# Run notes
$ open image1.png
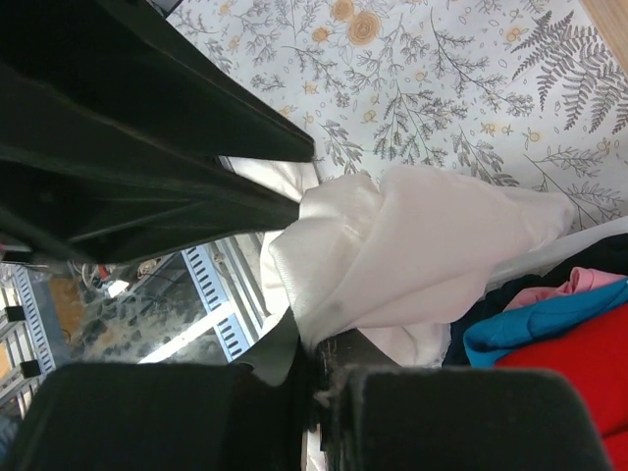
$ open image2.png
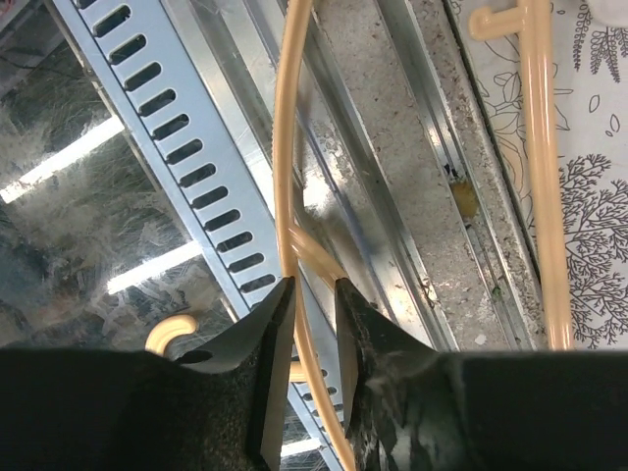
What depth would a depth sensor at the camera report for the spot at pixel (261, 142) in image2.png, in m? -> ~0.152 meters
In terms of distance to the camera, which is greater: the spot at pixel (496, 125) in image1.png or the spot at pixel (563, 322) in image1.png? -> The spot at pixel (496, 125) in image1.png
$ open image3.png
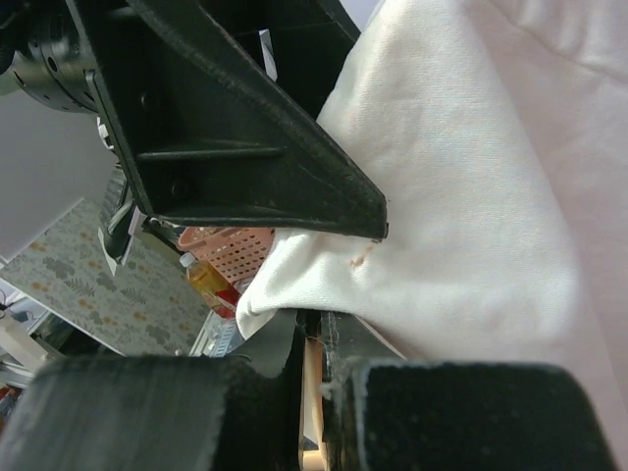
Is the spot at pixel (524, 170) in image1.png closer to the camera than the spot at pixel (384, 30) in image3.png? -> Nope
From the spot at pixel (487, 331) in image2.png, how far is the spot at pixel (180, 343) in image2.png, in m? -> ~0.146 meters
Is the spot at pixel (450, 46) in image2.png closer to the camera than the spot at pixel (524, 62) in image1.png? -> Yep
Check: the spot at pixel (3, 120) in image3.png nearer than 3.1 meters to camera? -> Yep
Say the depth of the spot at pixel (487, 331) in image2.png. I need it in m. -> ~0.164 meters
